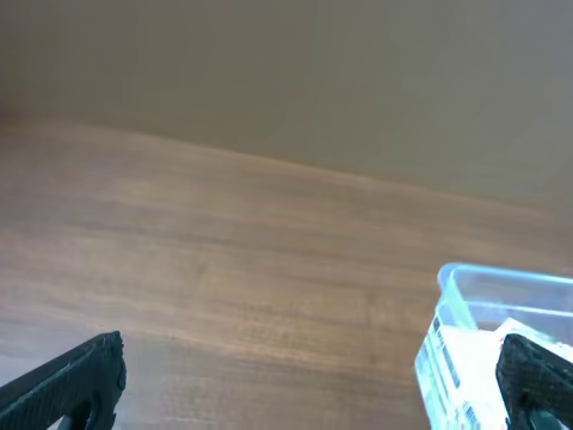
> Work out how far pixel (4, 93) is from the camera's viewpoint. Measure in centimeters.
I'd estimate 61.8 cm.
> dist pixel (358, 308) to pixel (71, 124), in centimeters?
Best guess: 52.7 cm.
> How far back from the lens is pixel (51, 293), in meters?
It's roughly 0.331 m from the lens.
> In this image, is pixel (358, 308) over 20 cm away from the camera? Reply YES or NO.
YES.
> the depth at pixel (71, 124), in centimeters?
It's roughly 62.1 cm from the lens.
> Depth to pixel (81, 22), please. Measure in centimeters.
Maybe 54.2 cm.
